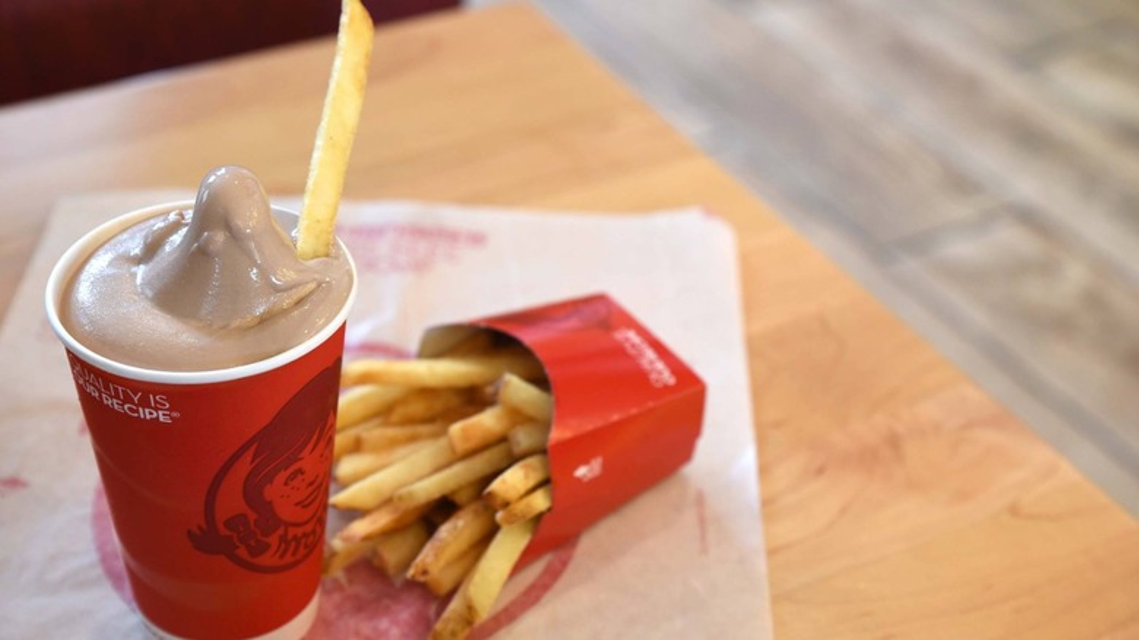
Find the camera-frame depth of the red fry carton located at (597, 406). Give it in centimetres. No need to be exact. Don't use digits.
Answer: fifty-nine centimetres
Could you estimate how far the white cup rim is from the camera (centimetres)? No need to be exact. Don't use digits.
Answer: forty-seven centimetres
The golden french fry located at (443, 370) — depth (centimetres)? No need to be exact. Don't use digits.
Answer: sixty centimetres
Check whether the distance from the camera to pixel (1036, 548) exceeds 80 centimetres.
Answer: no
